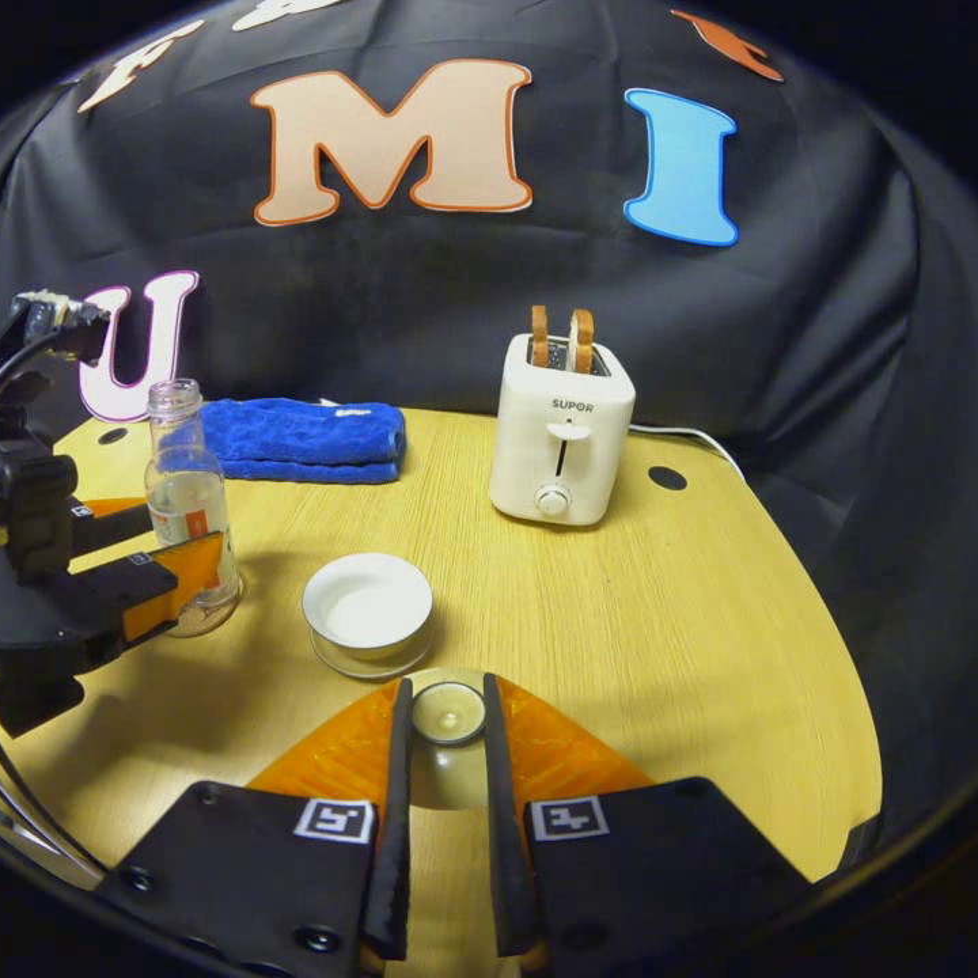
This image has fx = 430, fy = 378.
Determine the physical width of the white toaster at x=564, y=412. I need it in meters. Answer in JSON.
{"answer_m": 0.121}
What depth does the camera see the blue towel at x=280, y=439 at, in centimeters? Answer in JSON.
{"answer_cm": 53.7}
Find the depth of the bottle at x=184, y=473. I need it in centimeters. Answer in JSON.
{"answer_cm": 24.8}
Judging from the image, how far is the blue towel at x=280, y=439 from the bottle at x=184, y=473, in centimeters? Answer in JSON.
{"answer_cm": 30.2}
